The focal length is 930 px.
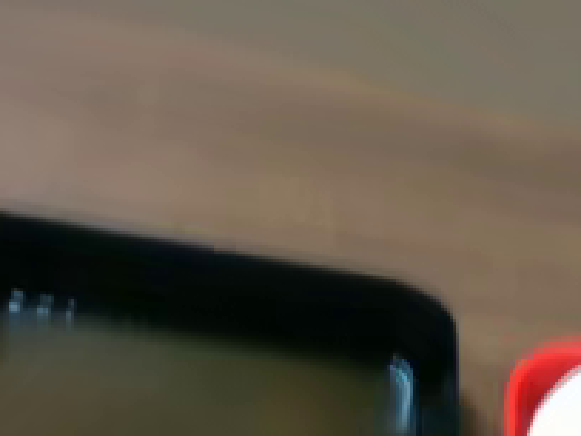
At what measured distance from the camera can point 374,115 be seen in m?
0.573

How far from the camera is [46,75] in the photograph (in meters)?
0.547

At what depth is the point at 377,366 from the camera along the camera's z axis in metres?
0.366

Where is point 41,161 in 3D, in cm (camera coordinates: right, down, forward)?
(-11.0, -2.6, 47.2)

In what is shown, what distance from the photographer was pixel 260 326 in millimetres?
368

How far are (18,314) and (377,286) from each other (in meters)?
0.130

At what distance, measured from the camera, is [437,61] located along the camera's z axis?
60.8cm

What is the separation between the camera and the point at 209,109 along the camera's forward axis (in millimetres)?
545

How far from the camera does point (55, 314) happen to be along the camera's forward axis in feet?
1.223

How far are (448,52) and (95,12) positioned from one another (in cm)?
22.1

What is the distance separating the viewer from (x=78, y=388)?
1.130 feet

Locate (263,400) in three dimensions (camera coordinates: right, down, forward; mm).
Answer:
(-8, 66, 349)

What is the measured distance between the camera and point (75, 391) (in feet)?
1.125

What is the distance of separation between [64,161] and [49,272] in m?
0.119

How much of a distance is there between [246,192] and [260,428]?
165 mm

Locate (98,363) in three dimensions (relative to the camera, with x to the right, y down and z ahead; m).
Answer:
(-0.065, 0.052, 0.356)

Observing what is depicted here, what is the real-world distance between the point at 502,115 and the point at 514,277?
0.628 ft

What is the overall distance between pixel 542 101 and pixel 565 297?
0.703 feet
